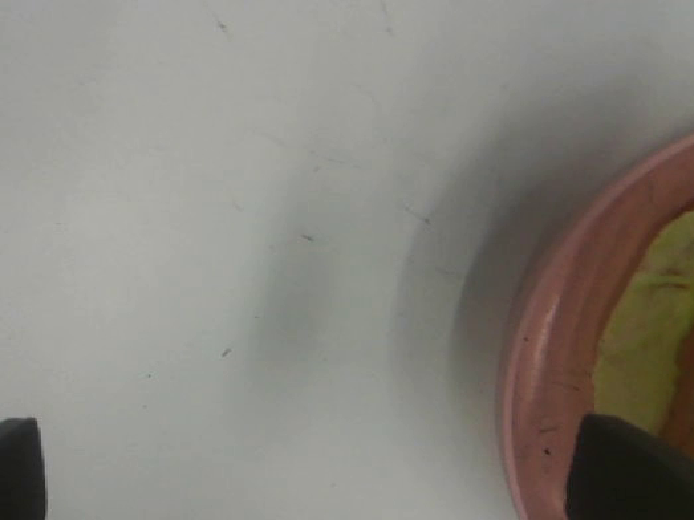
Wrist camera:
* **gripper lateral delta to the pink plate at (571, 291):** Right 9.9 centimetres
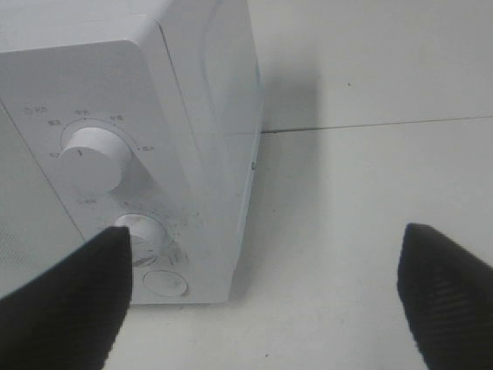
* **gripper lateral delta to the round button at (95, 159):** Left 9.4 centimetres
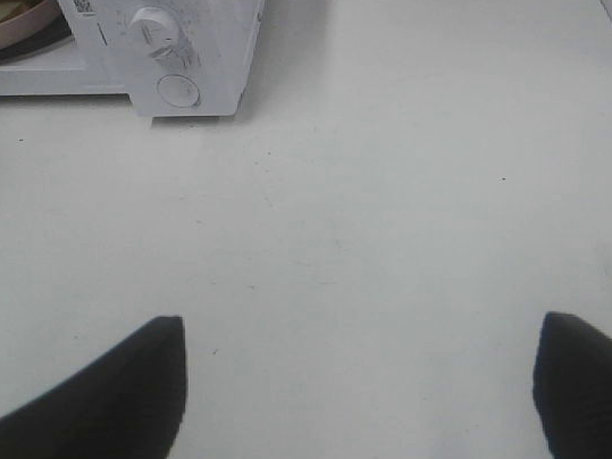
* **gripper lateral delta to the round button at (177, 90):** Left 15.4 centimetres
